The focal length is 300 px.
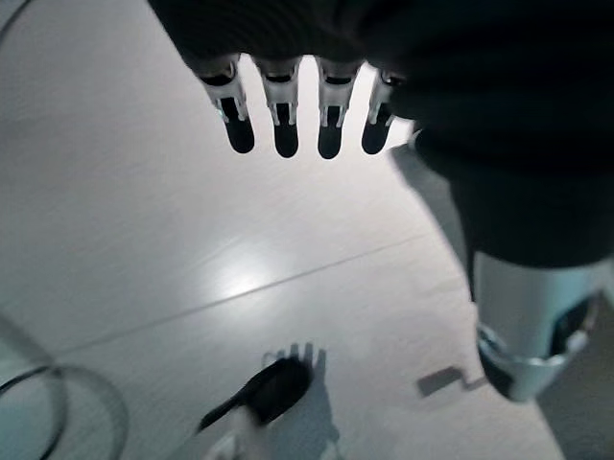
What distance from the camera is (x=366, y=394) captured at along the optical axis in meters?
0.492

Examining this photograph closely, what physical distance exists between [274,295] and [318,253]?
0.375 feet

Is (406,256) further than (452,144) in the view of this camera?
Yes

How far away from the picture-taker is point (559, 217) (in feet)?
0.307

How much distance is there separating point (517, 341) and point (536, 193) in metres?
0.098

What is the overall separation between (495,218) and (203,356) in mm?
494

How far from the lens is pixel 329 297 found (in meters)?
0.547

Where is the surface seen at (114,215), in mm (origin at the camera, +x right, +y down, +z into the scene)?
(-370, -59, 563)

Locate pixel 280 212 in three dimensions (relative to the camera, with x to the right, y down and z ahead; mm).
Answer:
(-66, -69, 601)

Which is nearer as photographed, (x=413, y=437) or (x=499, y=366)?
(x=499, y=366)

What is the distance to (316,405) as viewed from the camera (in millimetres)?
480

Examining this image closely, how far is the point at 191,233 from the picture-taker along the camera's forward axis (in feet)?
1.853

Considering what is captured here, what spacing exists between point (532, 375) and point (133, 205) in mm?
632

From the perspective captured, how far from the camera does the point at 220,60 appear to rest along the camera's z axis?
79 millimetres

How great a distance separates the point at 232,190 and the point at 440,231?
0.432m

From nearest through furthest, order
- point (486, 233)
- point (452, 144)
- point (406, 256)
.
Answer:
point (452, 144), point (486, 233), point (406, 256)

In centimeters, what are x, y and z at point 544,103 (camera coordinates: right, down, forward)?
(5.5, -3.4, 7.2)

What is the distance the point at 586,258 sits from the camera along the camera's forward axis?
0.105 metres

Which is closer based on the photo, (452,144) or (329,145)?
(452,144)

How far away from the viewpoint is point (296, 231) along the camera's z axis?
1.931ft

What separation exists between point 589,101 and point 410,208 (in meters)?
0.585

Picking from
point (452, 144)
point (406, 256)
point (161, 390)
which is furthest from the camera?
point (406, 256)

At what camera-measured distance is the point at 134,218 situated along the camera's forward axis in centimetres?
56.5
